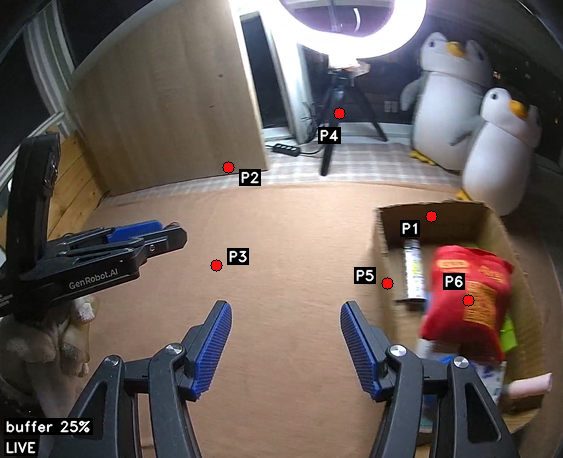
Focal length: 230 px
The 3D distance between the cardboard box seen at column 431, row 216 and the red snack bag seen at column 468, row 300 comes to 128 mm.
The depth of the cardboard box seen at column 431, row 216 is 230 mm.
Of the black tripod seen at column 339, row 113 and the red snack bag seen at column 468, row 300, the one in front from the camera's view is the red snack bag.
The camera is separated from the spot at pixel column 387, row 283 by 187 mm.
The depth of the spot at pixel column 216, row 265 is 310 mm.
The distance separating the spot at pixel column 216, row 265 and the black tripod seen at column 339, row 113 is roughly 321 mm.
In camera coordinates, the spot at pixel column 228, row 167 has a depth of 458 mm.
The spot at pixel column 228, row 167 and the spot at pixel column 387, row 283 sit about 386 mm from each other.
